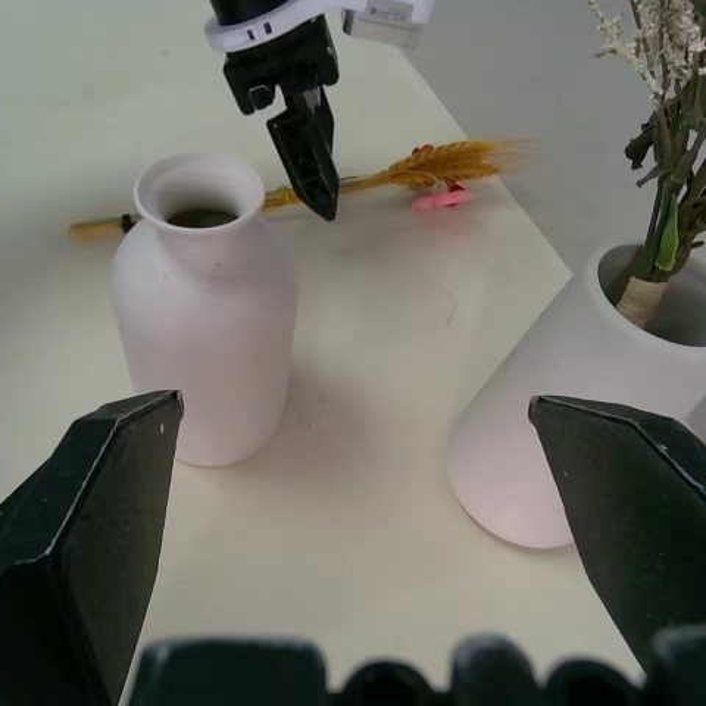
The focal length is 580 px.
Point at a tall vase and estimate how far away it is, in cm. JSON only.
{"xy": [205, 287], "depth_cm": 20.3}
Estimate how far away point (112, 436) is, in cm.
7.3
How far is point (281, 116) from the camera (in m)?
0.313
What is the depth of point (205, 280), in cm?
20.2
